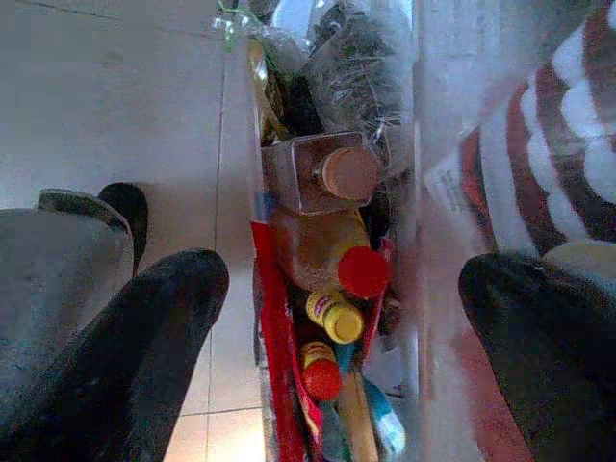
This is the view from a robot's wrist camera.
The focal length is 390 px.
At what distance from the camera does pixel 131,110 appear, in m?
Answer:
0.552 m
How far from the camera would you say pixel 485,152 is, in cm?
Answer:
10.4 cm
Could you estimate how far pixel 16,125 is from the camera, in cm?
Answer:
51.4 cm
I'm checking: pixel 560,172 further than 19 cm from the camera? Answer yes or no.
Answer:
no
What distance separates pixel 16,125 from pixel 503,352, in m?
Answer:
0.631 m
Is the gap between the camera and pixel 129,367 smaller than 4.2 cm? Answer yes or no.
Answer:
no
